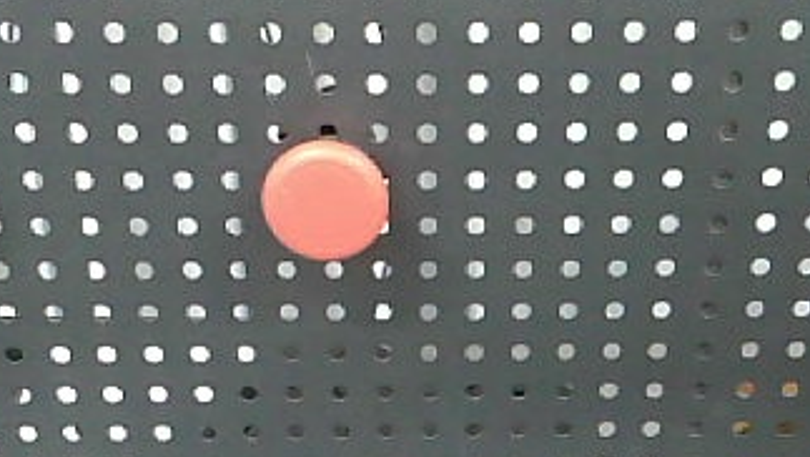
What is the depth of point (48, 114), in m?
0.39
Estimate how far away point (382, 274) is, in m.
0.41
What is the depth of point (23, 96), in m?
0.39
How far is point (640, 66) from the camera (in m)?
0.38
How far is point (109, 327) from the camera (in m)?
0.42
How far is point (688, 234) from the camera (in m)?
0.41
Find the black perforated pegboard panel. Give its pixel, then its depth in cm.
(214, 315), 41.7 cm
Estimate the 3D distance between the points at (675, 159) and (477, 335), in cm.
8.9
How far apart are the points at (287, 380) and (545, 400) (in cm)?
9.1
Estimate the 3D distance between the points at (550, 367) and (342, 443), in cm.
7.9
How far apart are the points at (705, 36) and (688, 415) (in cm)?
13.3
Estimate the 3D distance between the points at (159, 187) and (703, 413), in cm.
20.1
